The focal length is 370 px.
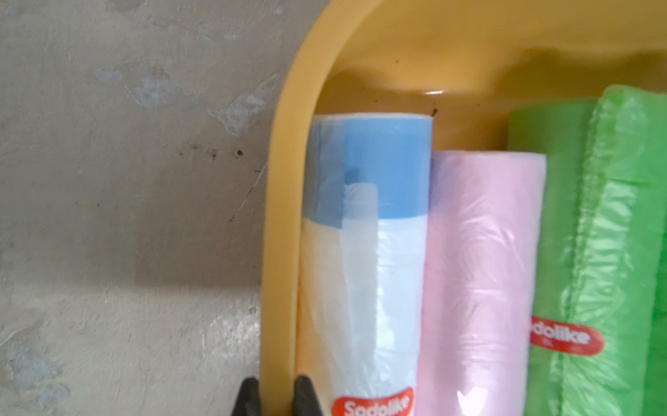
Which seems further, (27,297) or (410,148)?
(27,297)

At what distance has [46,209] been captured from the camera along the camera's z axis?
133mm

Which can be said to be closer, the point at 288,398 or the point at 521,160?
the point at 288,398

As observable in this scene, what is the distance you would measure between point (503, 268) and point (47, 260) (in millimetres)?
170

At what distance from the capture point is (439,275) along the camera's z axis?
0.415ft

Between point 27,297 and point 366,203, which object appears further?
point 27,297

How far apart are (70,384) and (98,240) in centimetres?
6.0

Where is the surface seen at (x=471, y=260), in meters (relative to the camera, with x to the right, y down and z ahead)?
(0.042, 0.015, 0.125)

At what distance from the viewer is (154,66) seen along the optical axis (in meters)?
0.134

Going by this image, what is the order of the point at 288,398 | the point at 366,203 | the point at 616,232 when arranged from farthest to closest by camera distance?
the point at 616,232 > the point at 366,203 > the point at 288,398

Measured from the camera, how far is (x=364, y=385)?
11.4 centimetres

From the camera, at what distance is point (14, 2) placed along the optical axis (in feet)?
0.397

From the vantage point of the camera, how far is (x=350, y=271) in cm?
10.9

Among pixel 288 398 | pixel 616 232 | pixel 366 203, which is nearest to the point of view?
pixel 288 398

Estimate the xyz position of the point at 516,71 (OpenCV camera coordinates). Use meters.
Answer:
(0.068, -0.049, 0.149)

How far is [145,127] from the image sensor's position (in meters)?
0.136

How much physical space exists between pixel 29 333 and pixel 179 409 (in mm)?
70

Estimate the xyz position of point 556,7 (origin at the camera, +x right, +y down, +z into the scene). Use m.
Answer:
(0.063, -0.054, 0.113)

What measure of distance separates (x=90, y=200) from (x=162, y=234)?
32mm

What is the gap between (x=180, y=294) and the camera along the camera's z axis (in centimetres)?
14.8

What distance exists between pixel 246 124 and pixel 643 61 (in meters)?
0.150

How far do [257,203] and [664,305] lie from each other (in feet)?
0.462

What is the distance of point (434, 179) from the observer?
126 mm
